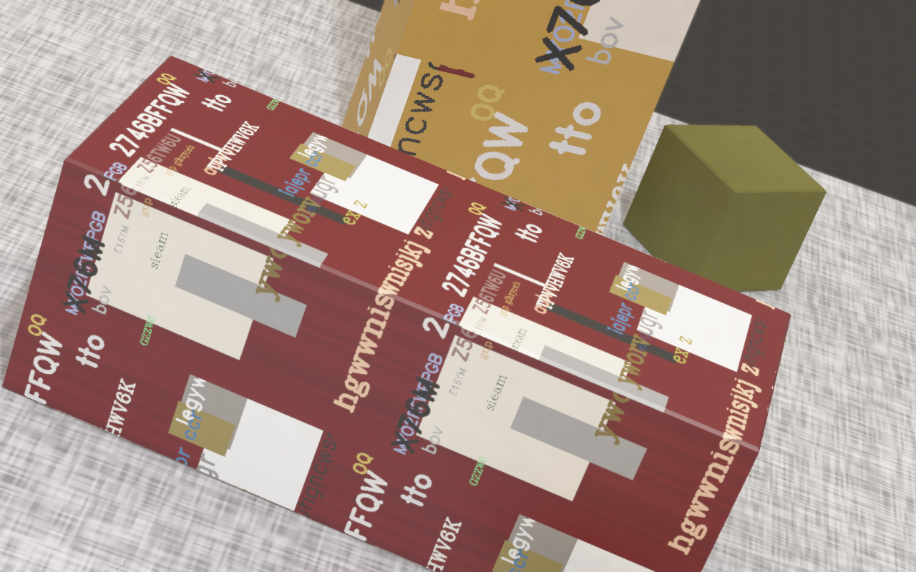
Q: Could you figure out which of point (124,318) and the cube located at (724,205) is farther away?
(A) the cube located at (724,205)
(B) point (124,318)
A: A
Q: depth of the box located at (389,342)
(A) 56.6 centimetres
(B) 32.4 centimetres
(C) 18.5 centimetres
A: A
Q: depth from camera for point (489,479)
(A) 125.2 centimetres
(B) 57.7 centimetres
(C) 271.7 centimetres
A: B
Q: Distance of point (61,351) from the lens?
(A) 59.0 centimetres
(B) 18.3 centimetres
(C) 32.9 centimetres
(D) 106.1 centimetres
A: A
